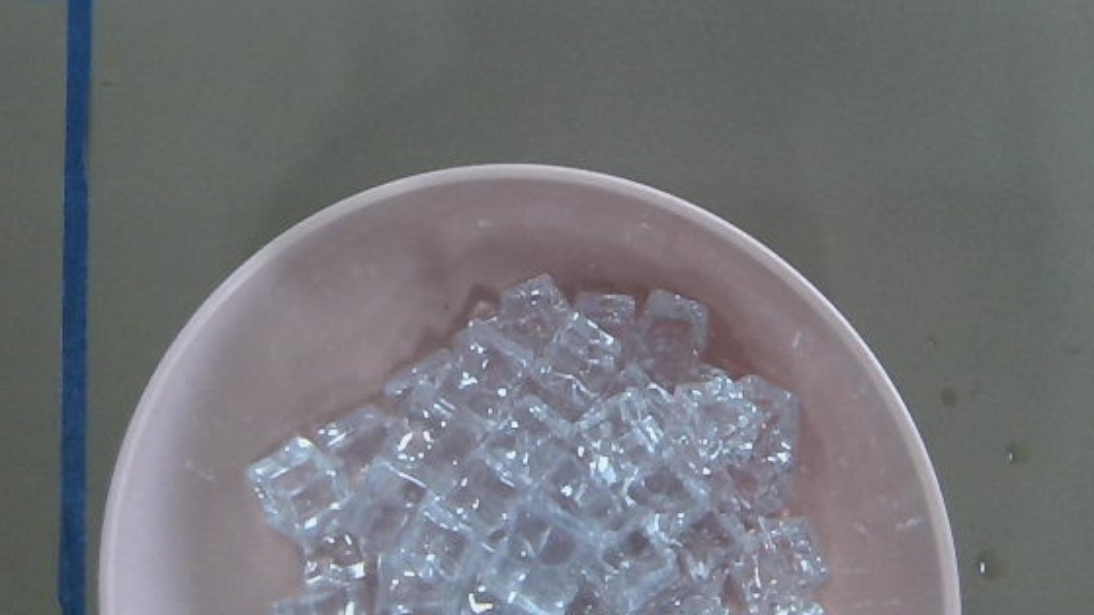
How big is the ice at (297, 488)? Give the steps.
Physical size ≈ 2.6 cm
Opposite edges: (266, 457), (327, 518)
Size in pixels = √((327 − 266)² + (518 − 457)²) = 86 px
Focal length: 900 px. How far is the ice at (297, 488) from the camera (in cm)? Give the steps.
Depth = focal length × physical size / size in pixels = 900 × 2.6 / 86 = 27.2 cm
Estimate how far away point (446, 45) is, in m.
0.322
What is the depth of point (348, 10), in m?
0.326
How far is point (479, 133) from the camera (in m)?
0.319
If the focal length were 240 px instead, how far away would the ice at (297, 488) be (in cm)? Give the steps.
Depth = focal length × physical size / size in pixels = 240 × 2.6 / 86 = 7.3 cm
